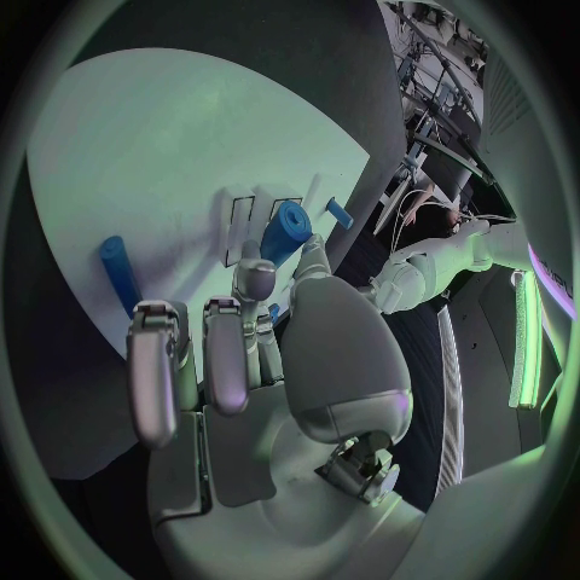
Which one is deeper in the image, point (151, 260) or point (214, 214)?
Answer:
point (214, 214)
What's nearer the camera in this picture, point (226, 203) or point (285, 199)?
Answer:
point (226, 203)
So how far away from us is point (271, 146) in this picture? No need to be exact.
Answer:
roughly 10 centimeters
